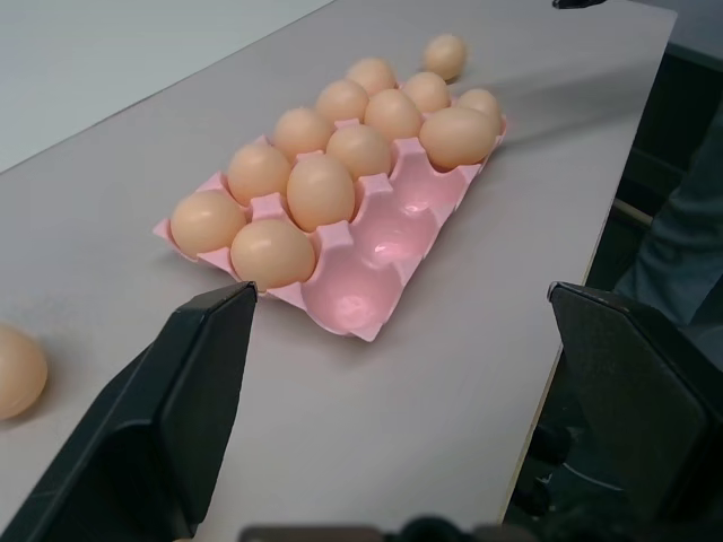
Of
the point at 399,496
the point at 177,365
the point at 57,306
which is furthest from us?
the point at 57,306

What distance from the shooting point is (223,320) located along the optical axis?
7.9cm

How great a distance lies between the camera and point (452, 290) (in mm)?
256

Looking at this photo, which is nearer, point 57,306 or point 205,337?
point 205,337

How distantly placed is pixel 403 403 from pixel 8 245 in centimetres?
24.9

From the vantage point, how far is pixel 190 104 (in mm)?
372

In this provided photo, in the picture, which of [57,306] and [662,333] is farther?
[57,306]

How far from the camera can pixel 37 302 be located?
237mm

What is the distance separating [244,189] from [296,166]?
3.3cm

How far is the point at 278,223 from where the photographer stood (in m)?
0.227

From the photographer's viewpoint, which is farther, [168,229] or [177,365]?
[168,229]

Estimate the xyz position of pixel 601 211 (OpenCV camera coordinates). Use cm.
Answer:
(16.8, -4.3, 30.9)

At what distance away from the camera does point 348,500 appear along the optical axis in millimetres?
182

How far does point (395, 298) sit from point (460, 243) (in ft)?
0.275

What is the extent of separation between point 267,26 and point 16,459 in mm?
461

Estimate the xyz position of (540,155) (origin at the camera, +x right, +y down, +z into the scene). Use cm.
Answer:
(14.1, -9.3, 34.8)

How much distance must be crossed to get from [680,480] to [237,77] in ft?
1.421

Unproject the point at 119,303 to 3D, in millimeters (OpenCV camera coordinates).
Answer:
(-131, 16, 239)

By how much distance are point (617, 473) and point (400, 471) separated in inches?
4.96

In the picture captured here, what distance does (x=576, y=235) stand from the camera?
0.292 m

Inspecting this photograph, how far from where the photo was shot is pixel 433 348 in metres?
0.231

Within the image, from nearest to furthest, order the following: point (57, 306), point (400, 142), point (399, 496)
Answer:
1. point (399, 496)
2. point (57, 306)
3. point (400, 142)

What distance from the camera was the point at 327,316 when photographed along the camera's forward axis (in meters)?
0.229
